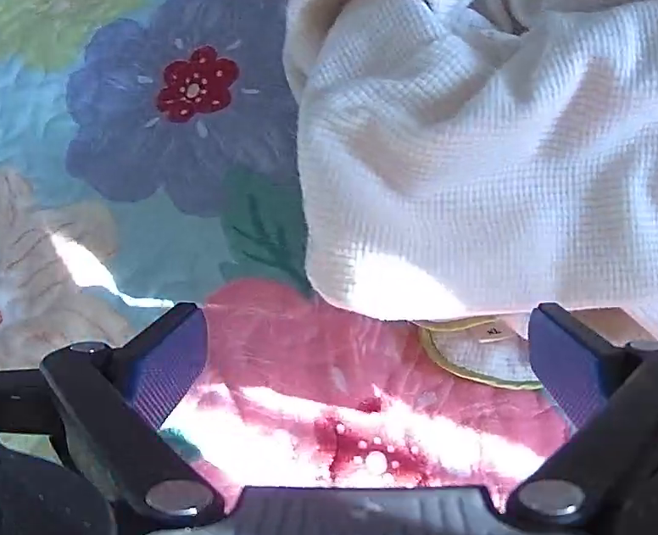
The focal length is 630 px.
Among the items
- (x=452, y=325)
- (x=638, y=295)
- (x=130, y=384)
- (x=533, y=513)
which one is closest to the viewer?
(x=533, y=513)

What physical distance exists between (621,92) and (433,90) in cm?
5.9

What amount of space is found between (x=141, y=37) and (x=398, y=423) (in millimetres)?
258

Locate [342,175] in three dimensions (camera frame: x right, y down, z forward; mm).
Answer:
(4, -29, 196)

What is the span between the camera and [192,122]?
1.025 feet

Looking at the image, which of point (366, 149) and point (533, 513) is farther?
point (366, 149)

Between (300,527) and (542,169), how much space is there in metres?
0.157

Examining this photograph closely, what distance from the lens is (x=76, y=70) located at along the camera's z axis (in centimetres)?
33.4

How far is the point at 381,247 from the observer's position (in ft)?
0.649

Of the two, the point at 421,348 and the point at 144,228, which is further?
the point at 144,228

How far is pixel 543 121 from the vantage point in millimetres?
180

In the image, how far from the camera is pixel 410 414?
9.40 inches

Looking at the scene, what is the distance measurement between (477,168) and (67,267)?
0.615 ft

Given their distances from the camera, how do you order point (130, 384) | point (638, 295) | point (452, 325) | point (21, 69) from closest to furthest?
point (130, 384) < point (638, 295) < point (452, 325) < point (21, 69)

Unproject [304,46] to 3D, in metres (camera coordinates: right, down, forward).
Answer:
(-0.010, -0.086, 0.235)

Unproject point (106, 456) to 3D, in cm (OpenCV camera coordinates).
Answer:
(-2.8, 2.4, 7.4)

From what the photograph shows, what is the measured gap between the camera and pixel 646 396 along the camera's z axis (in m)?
0.085

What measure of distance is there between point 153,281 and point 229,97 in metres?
0.109

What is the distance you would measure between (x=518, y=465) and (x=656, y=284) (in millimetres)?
86

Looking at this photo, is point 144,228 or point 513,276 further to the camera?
point 144,228

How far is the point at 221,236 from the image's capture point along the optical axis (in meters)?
0.281

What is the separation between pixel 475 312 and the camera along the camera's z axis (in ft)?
0.677

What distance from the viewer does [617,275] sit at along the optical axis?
19.4 cm
